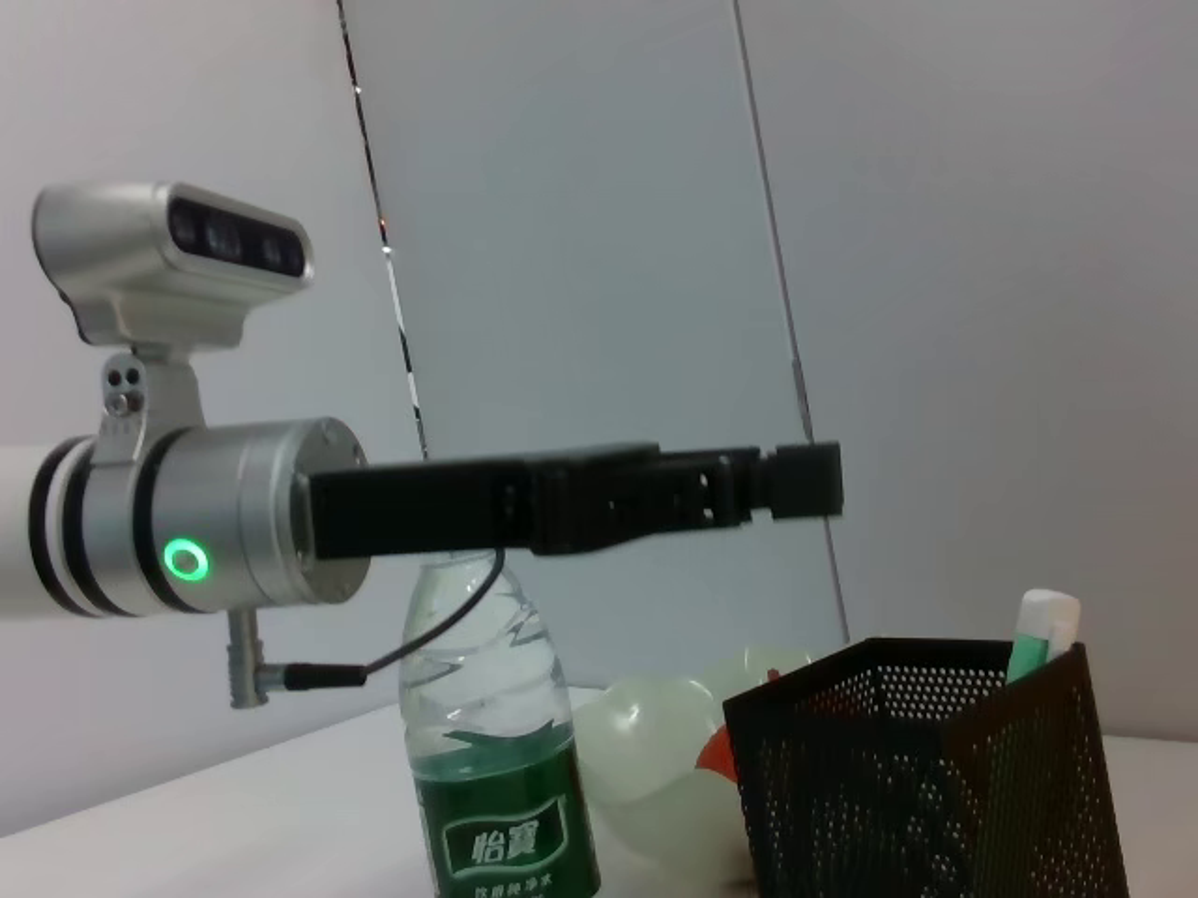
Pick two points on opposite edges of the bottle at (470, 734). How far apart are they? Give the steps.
Actual size ≈ 5.8 cm
Endpoints: (407, 745), (571, 717)
Size in pixels = √((571 - 407)² + (745 - 717)²) = 166 px
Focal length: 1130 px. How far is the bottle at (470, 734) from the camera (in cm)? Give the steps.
Depth = focal length × actual size / size in pixels = 1130 × 5.8 / 166 = 39.5 cm
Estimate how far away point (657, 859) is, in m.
0.442
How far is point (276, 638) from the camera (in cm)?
88.2
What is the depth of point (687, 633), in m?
0.778
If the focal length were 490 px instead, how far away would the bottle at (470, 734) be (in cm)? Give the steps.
Depth = focal length × actual size / size in pixels = 490 × 5.8 / 166 = 17.1 cm
